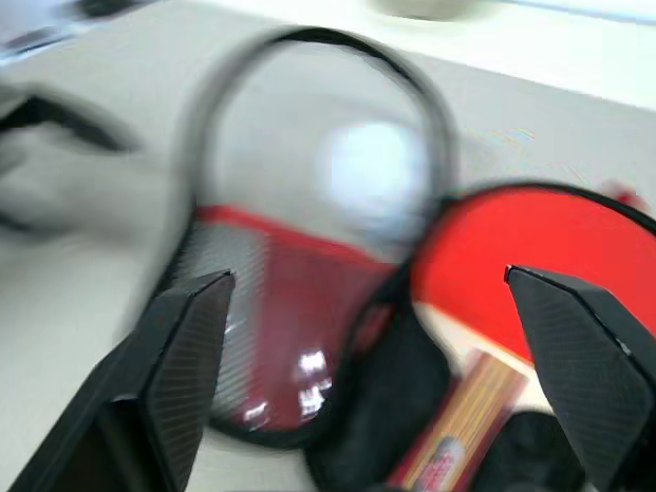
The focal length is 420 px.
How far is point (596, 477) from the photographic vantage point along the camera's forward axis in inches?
2.79

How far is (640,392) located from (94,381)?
82mm

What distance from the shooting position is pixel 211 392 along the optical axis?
0.09 m

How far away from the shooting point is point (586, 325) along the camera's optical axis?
0.07m

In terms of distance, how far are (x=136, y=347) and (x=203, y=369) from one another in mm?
19

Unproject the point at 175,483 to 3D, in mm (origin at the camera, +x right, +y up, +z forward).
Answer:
(-26, -41, 70)

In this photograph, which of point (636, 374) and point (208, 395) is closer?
point (636, 374)

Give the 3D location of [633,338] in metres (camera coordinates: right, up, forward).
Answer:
(0.049, -0.015, 0.067)

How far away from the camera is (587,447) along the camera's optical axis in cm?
7.3

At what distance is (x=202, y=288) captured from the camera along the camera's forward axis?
0.08 metres

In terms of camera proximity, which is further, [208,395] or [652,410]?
[208,395]

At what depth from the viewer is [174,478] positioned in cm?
6.9

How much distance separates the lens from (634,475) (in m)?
0.06

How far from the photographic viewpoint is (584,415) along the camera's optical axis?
0.244 ft

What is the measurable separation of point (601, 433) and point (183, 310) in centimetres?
7.6

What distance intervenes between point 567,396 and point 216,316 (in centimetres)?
7.3

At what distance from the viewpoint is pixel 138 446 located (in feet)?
0.21

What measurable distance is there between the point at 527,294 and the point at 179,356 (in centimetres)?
7.8

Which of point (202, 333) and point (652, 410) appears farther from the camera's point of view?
point (202, 333)

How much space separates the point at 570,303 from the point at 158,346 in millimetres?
75

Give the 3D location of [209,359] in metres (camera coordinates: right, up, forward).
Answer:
(-0.025, -0.024, 0.087)
